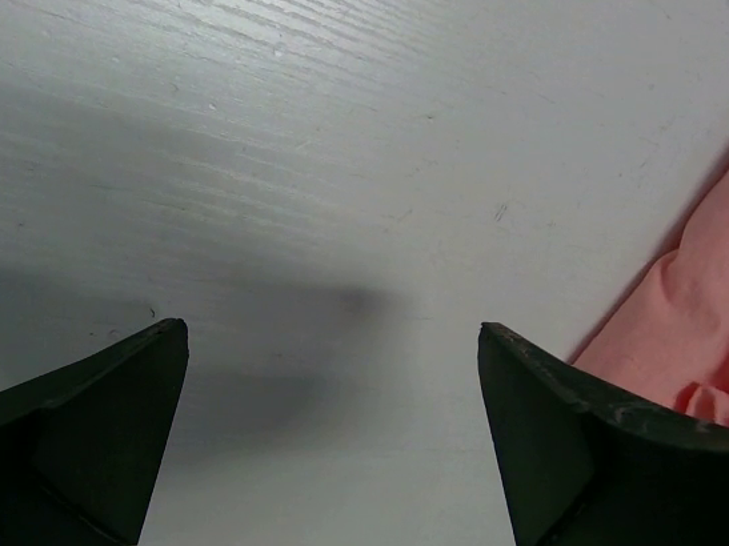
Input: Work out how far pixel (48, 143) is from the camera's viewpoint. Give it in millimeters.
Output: I'd say 138 millimeters.
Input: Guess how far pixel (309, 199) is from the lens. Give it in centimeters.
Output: It's roughly 17.1 centimeters from the lens.
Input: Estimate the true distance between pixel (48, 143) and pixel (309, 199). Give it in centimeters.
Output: ~7.6 centimeters
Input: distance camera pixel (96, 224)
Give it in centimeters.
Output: Roughly 15.0 centimeters from the viewpoint.
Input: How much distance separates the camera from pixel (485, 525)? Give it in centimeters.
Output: 26.9 centimeters from the camera.
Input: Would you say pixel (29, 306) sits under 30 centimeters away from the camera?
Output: yes
